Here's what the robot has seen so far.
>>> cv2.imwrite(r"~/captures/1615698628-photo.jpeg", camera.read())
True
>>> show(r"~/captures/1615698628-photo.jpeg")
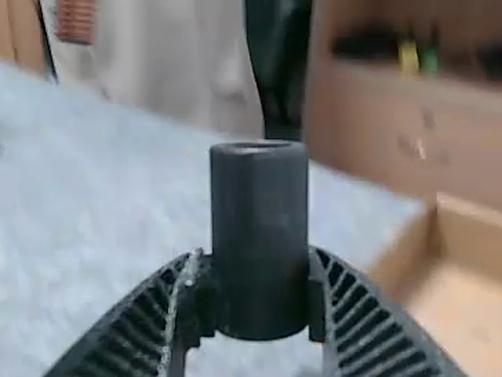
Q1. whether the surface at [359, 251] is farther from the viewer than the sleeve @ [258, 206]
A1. yes

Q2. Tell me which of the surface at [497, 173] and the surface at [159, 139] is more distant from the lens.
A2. the surface at [497, 173]

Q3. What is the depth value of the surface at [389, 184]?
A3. 48.8 inches

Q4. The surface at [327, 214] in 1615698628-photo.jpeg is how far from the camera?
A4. 18.2 inches

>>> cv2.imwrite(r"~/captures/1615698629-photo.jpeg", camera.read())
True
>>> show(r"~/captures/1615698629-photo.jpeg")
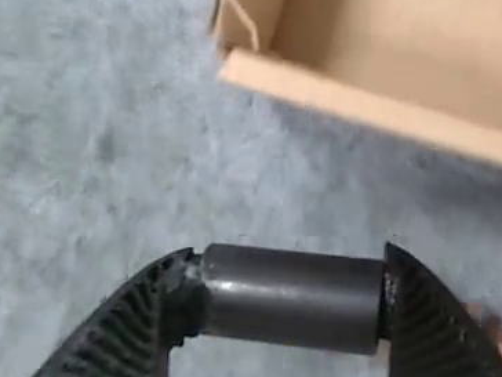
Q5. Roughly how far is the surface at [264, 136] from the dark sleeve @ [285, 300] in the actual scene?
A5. 1.9 inches

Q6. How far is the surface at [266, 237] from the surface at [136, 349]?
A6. 2.3 inches

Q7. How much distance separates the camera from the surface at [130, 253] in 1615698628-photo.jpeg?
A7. 15.8 inches

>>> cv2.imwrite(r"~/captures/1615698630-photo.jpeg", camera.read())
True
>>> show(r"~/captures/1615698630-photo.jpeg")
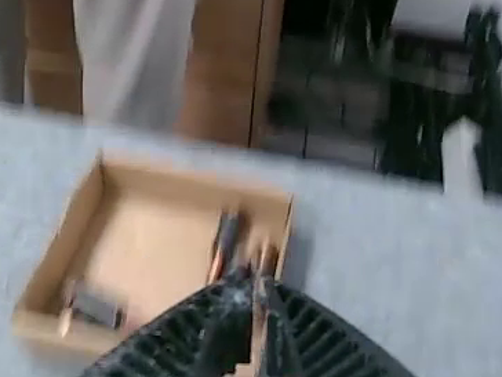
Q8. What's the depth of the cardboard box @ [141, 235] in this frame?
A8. 18.3 inches

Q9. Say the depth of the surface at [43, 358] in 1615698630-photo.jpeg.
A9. 16.1 inches

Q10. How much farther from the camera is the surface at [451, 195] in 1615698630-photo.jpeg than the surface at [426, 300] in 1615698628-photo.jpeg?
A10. 4.6 inches

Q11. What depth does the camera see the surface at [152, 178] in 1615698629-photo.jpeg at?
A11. 6.1 inches

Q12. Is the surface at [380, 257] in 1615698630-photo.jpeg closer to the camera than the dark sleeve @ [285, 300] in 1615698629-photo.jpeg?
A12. no

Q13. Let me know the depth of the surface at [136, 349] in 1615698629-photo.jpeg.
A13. 3.9 inches

